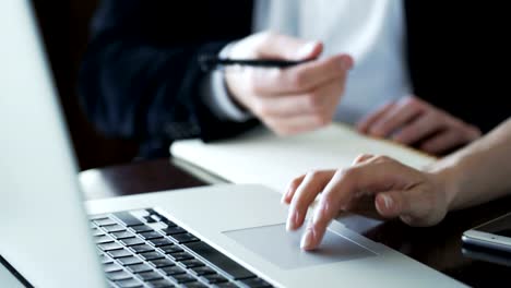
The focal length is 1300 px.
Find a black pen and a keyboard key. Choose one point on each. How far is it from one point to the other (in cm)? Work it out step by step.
Black pen: at (247, 62), depth ≈ 140.0 cm
Keyboard key: at (220, 260), depth ≈ 103.0 cm
Offset across the image ≈ 18.0 cm
Depth offset = 140.0 − 103.0 = 37.0 cm
Total distance = √(offset across the image² + depth offset²) = √(18.0² + 37.0²) = 41.1 cm
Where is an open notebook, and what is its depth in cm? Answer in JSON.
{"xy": [282, 154], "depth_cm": 135.3}
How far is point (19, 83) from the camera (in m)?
0.863
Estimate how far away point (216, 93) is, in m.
1.482
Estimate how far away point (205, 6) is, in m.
1.698
